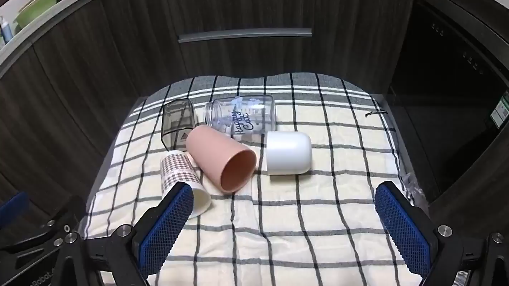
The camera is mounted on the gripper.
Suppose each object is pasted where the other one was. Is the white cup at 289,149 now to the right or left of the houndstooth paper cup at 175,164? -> Left
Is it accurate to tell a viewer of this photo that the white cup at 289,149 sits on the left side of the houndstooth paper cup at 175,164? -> No
